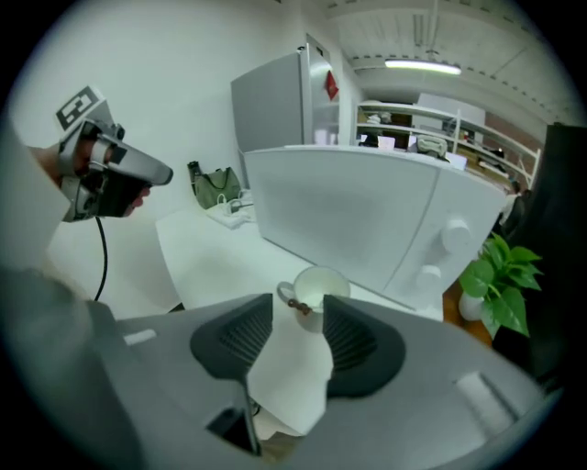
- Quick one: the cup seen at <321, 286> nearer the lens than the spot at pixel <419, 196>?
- no
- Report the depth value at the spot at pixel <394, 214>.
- Around 162 millimetres.
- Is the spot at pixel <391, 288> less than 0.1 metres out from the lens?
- no
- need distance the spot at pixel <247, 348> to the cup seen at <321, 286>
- Roughly 135 millimetres.
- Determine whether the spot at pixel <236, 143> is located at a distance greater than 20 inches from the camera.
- yes
